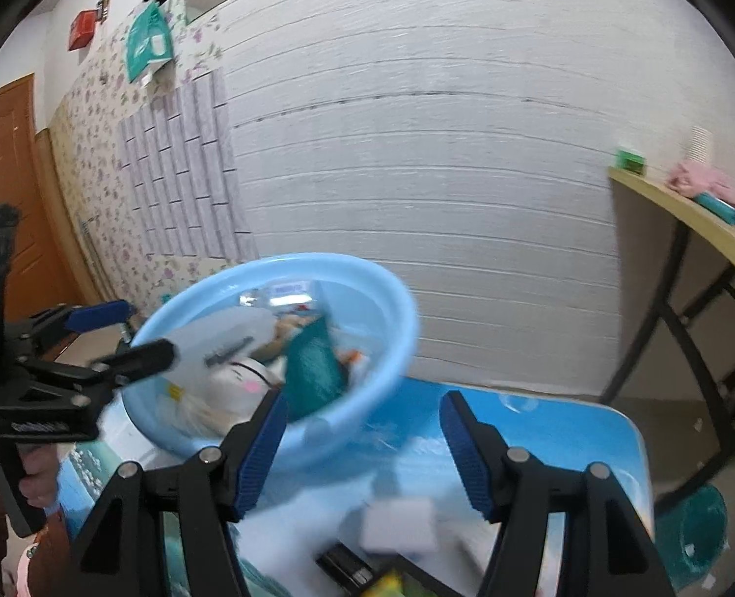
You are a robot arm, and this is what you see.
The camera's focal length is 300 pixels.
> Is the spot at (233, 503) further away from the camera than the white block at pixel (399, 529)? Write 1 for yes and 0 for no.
0
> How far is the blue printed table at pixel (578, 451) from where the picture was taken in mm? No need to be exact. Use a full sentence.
In camera coordinates, the blue printed table at pixel (578, 451) has a depth of 188 millimetres.
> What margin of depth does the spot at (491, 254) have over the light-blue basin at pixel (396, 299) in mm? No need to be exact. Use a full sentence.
The difference in camera distance, the spot at (491, 254) minus the light-blue basin at pixel (396, 299), is 388 millimetres.
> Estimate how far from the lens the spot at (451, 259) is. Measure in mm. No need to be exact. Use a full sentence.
In camera coordinates, the spot at (451, 259) has a depth of 671 millimetres.
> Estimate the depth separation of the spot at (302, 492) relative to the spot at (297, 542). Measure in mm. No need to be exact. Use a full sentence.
The depth gap between the spot at (297, 542) and the farther spot at (302, 492) is 37 millimetres.
